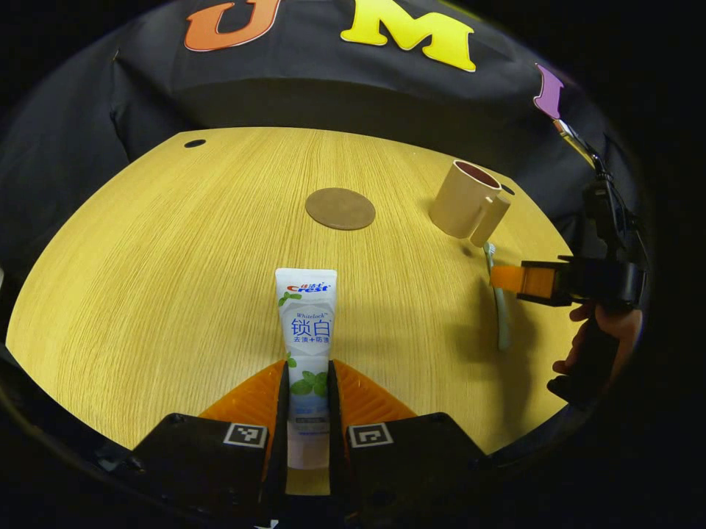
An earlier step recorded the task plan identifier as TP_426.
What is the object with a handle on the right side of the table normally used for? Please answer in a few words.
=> Holding drinks
I need to know which of the point at <399, 367> and the point at <396, 103> is farther from the camera.
=> The point at <396, 103>
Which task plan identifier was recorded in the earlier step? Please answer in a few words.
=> TP_426
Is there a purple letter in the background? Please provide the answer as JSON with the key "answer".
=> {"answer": "yes"}
So how far is the toothpaste at <306, 345> from the coaster at <340, 209> in centimeters?
=> Approx. 19.8 centimeters
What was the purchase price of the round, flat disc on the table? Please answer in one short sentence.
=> The price cannot be determined from the photo.
Seen from the camera, which is farther off, the toothpaste at <306, 345> or the coaster at <340, 209>?
=> The coaster
Of the point at <480, 268> and the point at <459, 336>, which one is farther from the camera?
=> The point at <480, 268>
